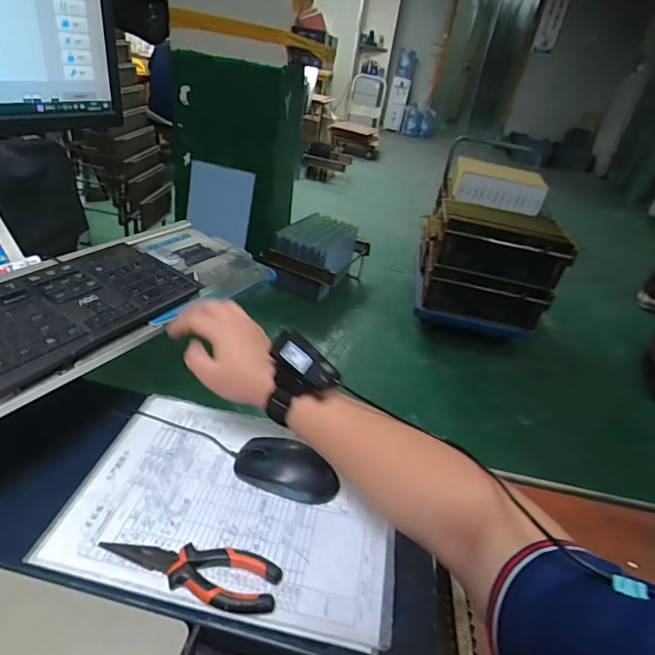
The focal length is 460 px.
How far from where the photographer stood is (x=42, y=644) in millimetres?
336

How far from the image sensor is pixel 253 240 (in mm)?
2511

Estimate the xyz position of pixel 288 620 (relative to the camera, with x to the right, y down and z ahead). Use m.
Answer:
(-0.033, 0.243, 0.381)

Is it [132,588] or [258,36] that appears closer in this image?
[132,588]

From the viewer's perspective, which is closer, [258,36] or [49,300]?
[49,300]

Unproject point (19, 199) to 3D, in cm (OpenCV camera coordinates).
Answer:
(-139.7, -58.0, 208.8)

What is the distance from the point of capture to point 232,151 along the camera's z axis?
2.339 metres

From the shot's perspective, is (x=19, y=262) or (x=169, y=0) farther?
(x=169, y=0)

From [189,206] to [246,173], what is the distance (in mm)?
358

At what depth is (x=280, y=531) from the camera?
1.462 feet

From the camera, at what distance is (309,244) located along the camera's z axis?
8.168 feet

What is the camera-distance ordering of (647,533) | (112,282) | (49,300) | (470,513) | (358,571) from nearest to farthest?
(470,513) < (358,571) < (49,300) < (112,282) < (647,533)

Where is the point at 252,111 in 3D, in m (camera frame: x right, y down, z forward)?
(-0.362, -1.040, 2.211)

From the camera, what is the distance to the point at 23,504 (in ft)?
1.422

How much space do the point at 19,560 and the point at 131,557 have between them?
9.0 cm

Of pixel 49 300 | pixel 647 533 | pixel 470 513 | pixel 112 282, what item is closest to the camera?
pixel 470 513

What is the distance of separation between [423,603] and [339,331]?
6.554 ft

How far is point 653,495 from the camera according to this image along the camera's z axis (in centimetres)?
177.5

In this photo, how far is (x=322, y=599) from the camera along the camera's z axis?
0.399m

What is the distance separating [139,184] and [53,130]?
44.1cm

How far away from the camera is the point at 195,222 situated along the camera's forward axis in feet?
8.120

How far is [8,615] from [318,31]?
2.297m

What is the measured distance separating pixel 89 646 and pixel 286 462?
0.711ft
